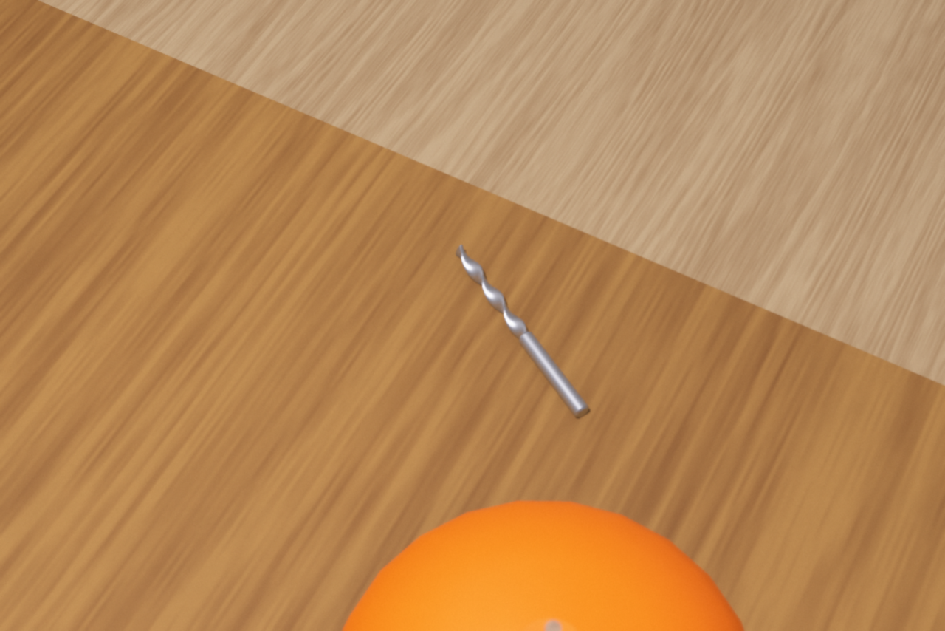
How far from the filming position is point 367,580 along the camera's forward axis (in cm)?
29.5

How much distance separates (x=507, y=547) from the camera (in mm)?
228

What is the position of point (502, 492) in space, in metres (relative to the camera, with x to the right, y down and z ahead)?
(0.006, 0.038, 0.306)

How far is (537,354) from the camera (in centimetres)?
32.1

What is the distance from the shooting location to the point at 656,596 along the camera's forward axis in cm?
22.3

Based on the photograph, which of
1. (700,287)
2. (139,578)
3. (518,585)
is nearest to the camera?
(518,585)

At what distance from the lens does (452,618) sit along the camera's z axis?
8.63 inches

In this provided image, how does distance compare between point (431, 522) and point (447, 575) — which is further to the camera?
point (431, 522)

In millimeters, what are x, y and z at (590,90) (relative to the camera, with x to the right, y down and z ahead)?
(31, -59, 370)

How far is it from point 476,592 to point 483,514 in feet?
0.070

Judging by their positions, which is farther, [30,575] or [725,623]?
[30,575]

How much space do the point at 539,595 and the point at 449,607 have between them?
14mm

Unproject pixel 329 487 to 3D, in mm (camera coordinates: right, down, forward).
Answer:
(-31, 37, 307)

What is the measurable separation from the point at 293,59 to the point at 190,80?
0.028 meters

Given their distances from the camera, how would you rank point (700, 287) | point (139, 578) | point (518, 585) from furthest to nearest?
point (700, 287) → point (139, 578) → point (518, 585)

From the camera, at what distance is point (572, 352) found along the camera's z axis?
1.068ft

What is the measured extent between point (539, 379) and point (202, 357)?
3.06 inches

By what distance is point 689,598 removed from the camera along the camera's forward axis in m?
0.227

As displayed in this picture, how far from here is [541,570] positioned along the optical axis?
0.731 feet

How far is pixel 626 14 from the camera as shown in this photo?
0.385 m

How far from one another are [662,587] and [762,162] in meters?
0.160

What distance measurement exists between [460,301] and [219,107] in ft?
0.287
